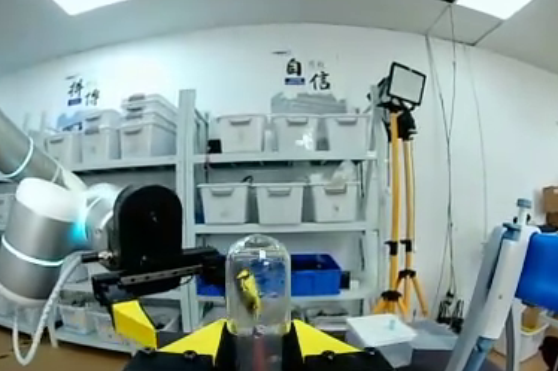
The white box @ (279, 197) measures 0.24 meters across.
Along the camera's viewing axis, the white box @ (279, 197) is 1.74 meters out.
